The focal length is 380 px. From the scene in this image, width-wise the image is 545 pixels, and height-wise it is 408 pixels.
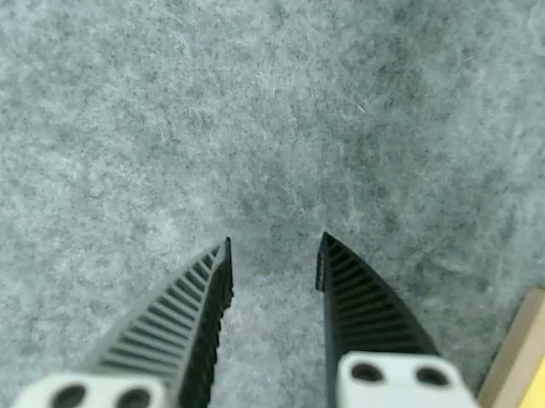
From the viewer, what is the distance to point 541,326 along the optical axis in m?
0.15

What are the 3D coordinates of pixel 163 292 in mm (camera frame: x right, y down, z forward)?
(-27, 22, 98)

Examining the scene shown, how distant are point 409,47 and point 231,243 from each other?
0.304 ft

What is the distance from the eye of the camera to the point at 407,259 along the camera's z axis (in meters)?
0.14

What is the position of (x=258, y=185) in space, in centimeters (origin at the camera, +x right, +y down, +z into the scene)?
(-0.5, -0.7, 13.5)

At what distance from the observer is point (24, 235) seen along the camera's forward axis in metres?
0.13

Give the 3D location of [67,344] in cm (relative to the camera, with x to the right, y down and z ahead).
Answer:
(-7.3, 5.0, 13.9)

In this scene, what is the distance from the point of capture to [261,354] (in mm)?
144

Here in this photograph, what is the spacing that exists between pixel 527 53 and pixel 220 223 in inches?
4.95

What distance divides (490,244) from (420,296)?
0.03 meters

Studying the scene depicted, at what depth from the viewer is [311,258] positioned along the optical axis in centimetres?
14.0

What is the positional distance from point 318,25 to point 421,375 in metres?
0.11

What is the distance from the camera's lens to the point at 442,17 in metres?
0.13

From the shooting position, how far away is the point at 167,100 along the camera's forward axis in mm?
129

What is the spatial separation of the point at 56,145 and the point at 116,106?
23mm

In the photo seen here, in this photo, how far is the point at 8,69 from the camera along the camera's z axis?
0.12 meters

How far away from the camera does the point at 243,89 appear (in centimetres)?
13.1
